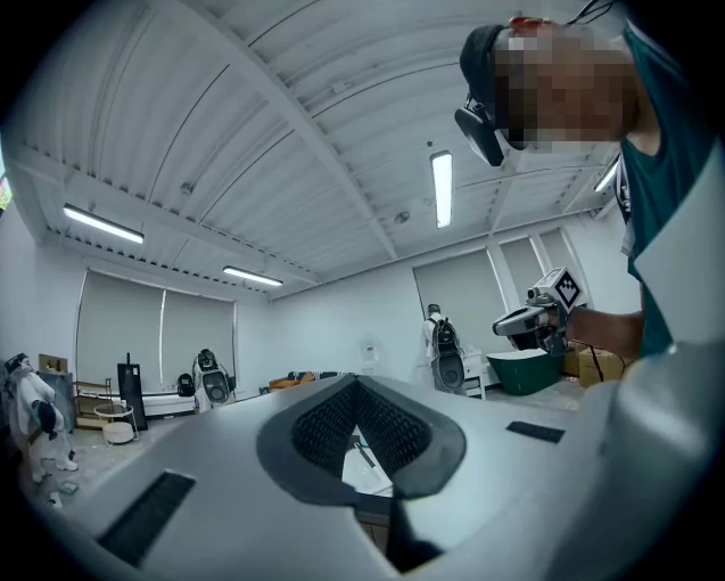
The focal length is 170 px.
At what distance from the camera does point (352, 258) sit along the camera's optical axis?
138.85 inches

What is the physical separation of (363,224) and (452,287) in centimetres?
213.1

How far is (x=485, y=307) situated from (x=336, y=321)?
3.146m

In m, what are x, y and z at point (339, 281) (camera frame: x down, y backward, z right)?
(-0.204, -4.050, -0.542)

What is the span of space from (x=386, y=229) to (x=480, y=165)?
163.8 centimetres

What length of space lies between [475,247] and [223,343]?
20.075 ft

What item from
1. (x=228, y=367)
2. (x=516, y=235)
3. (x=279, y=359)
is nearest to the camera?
(x=516, y=235)

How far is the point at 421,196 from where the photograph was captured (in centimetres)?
207.2

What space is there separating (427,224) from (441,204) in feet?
3.183

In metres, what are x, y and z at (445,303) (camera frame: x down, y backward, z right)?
(0.259, -3.200, 1.643)

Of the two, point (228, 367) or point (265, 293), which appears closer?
point (228, 367)

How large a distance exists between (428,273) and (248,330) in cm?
464.8

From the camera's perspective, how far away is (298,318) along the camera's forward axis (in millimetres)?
4288

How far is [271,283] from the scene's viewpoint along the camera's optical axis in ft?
10.223

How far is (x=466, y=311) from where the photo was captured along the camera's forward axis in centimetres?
302.8

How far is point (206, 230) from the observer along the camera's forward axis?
177.7cm

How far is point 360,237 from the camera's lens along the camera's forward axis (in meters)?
2.847

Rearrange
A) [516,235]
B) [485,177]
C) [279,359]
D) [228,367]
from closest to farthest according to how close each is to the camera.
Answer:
1. [485,177]
2. [516,235]
3. [228,367]
4. [279,359]

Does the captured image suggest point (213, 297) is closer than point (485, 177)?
No

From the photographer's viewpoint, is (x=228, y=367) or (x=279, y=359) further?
(x=279, y=359)

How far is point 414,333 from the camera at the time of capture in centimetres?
319.5

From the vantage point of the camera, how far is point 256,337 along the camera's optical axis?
415.5cm

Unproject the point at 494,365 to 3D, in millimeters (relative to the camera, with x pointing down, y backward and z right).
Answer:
(1170, -2186, 2073)
